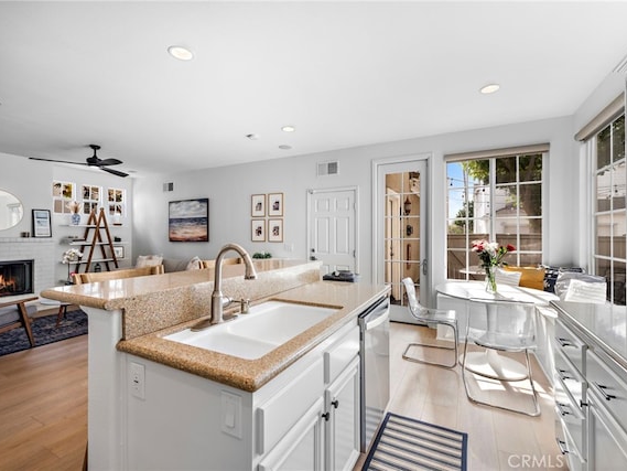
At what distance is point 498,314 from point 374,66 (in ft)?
9.39

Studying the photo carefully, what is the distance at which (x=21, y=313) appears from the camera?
326cm

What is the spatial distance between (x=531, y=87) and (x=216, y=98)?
287cm

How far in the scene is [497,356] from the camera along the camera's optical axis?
2.88 m

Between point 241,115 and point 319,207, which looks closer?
point 241,115

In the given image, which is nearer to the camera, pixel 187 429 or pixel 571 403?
pixel 187 429

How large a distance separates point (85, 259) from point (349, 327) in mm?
6345

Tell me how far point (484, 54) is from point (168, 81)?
8.15ft

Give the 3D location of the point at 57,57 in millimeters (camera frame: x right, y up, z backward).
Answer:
(-1855, 1288, -2227)

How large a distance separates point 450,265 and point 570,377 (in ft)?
8.72

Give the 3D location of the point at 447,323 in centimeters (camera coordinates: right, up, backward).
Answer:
(130, -85, -295)

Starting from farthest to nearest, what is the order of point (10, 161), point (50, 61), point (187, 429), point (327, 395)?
1. point (10, 161)
2. point (50, 61)
3. point (327, 395)
4. point (187, 429)

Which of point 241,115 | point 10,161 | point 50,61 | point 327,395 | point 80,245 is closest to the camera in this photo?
point 327,395

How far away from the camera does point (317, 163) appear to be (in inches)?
192

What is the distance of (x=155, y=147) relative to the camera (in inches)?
178

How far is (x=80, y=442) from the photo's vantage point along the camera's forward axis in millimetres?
1865

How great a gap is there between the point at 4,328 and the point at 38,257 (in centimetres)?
254

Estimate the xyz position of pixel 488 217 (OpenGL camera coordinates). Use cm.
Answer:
(217, 22, -378)

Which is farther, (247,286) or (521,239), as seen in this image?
(521,239)

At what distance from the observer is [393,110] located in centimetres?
322

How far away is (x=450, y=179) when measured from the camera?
4.00 metres

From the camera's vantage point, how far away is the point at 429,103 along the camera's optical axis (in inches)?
119

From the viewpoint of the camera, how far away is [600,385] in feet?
3.70
